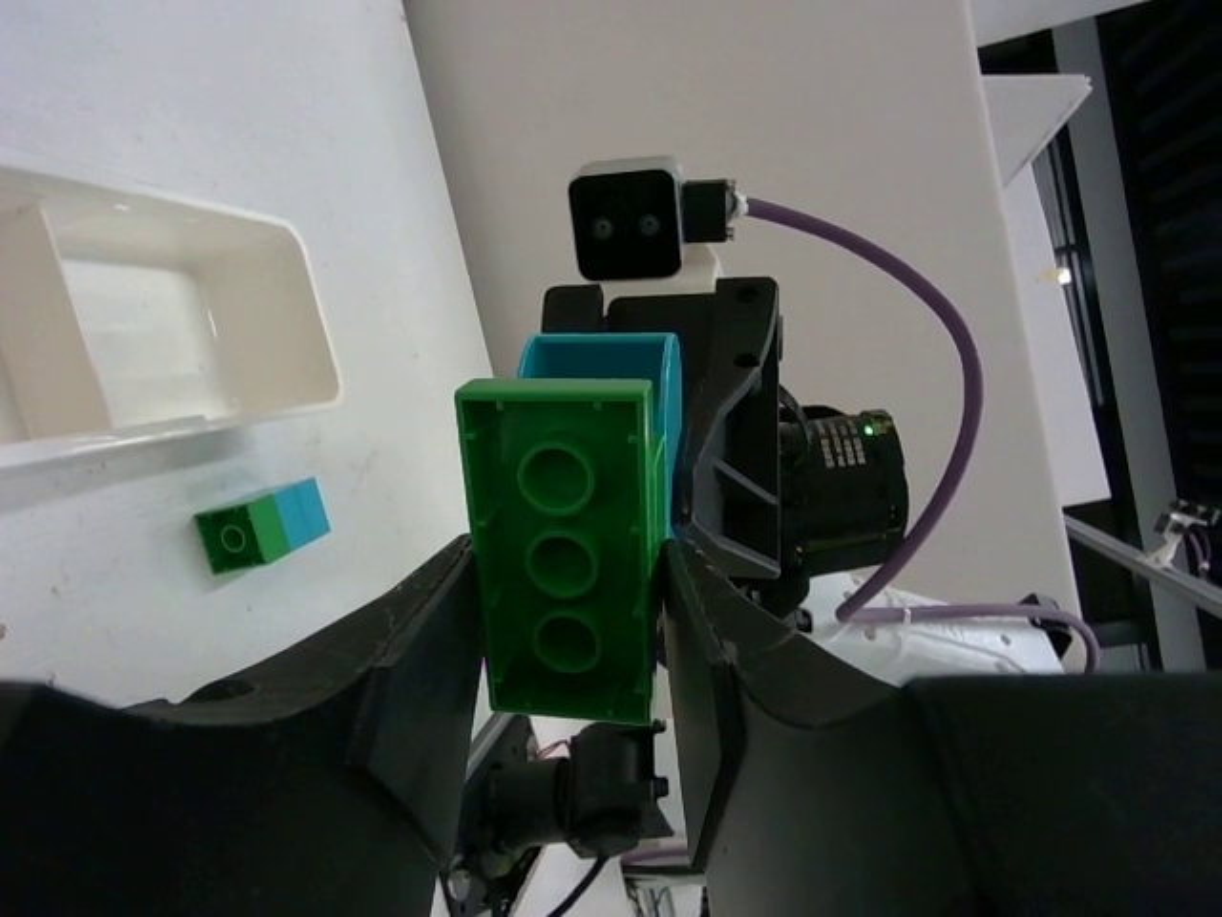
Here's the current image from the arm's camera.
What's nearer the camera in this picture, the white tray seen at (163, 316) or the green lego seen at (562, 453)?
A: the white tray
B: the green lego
B: the green lego
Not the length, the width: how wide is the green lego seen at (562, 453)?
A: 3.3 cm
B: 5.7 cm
A: 3.3 cm
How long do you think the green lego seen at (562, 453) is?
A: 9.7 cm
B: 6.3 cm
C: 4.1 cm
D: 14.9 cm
B: 6.3 cm
